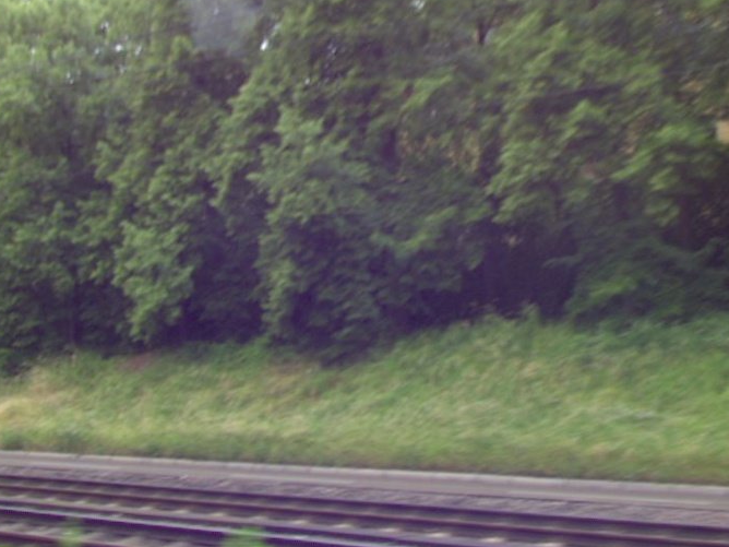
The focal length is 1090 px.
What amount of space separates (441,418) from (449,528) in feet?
42.8

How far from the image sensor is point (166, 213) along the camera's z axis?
33.7 meters

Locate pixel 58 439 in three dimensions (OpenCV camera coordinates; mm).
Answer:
(-8715, 4586, 30261)

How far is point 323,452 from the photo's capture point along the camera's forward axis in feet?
83.7

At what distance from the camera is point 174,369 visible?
32298 mm

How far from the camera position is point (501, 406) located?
25.0m

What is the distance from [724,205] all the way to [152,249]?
18320 millimetres

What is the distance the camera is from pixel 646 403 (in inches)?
941

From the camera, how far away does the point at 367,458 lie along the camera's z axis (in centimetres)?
2462

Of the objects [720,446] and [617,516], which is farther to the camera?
[720,446]

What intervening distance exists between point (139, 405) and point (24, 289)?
7.39m

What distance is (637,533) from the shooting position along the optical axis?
1256cm

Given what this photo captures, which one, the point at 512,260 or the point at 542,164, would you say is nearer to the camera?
the point at 542,164

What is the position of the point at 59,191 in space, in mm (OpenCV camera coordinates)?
(-10937, -2828, 38814)

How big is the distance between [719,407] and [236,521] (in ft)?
44.9

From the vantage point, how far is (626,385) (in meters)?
24.8

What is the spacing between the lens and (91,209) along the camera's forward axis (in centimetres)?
3593

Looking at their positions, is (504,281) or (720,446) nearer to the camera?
(720,446)

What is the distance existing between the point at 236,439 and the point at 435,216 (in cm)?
811

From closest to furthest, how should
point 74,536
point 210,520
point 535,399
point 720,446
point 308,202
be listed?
point 74,536, point 210,520, point 720,446, point 535,399, point 308,202

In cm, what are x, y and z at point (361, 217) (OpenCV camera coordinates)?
(-9, -141, 2921)

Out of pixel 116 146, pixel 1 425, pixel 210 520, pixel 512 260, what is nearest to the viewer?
pixel 210 520

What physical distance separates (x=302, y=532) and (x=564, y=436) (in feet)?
40.8
